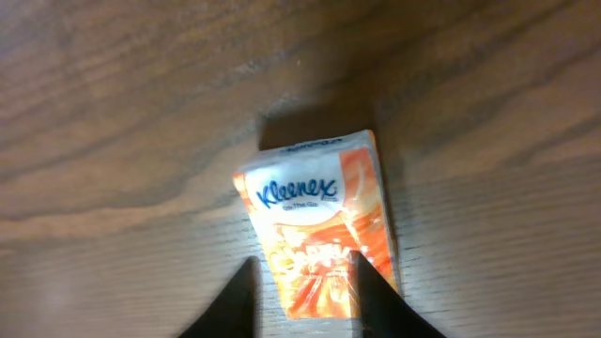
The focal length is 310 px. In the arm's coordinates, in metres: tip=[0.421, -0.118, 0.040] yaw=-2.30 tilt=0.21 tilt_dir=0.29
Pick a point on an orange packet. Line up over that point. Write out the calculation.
Orange packet: pixel (307, 184)
Spot straight below the gripper: (308, 241)
Error right in the image ≈ -0.001 m
Error up in the image ≈ 0.023 m
Image right, in the arm's axes = (cos(yaw), sin(yaw)) = (cos(-2.30), sin(-2.30)) = (-0.666, -0.746)
Image up, in the arm's axes = (-sin(yaw), cos(yaw)) = (0.746, -0.666)
Move = error right * image right + error up * image up = -0.001 * (-0.666, -0.746) + 0.023 * (0.746, -0.666) = (0.018, -0.015) m
Goal = tip + move = (0.421, -0.118) + (0.018, -0.015) = (0.439, -0.133) m
Length of the move = sqrt(0.018^2 + (-0.015)^2) = 0.023 m
Lined up already (within 0.02 m)? 0.023 >= 0.02, so no
